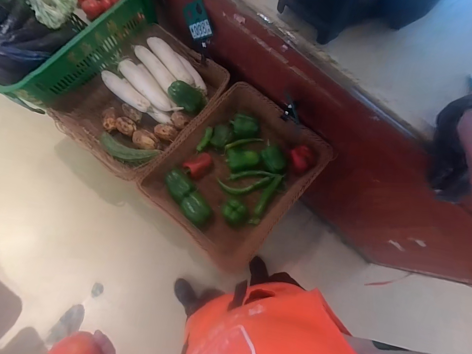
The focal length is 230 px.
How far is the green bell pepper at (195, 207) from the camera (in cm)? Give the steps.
Opposite edges: (186, 196), (206, 223)
Physical size ≈ 10.7 cm
Size in pixels = √((206 - 186)² + (223 - 196)²) = 34 px
Depth = focal length · physical size / size in pixels = 230 · 10.7 / 34 = 72.4 cm
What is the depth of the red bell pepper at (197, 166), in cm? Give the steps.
Opposite edges: (187, 171), (211, 156)
Physical size ≈ 9.2 cm
Size in pixels = √((211 - 187)² + (171 - 156)²) = 28 px
Depth = focal length · physical size / size in pixels = 230 · 9.2 / 28 = 75.6 cm
